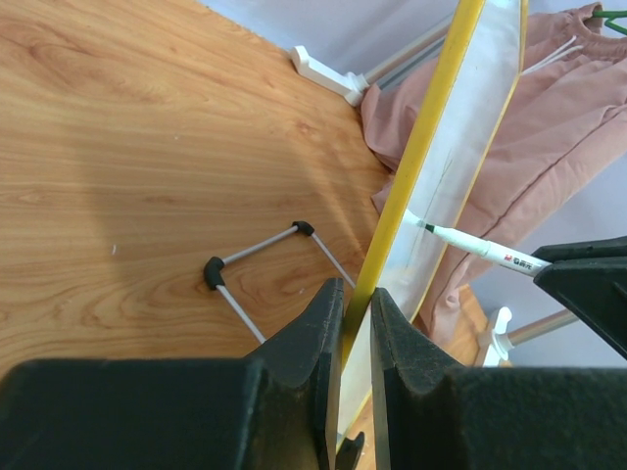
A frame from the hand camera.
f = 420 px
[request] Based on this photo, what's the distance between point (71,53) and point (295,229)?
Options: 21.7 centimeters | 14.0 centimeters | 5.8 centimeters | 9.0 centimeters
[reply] 21.7 centimeters
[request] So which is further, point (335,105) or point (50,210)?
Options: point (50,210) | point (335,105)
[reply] point (335,105)
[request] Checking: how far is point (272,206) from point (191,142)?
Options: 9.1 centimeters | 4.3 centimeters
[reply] 9.1 centimeters
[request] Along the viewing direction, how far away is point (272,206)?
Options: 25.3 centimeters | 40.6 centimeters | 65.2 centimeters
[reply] 40.6 centimeters
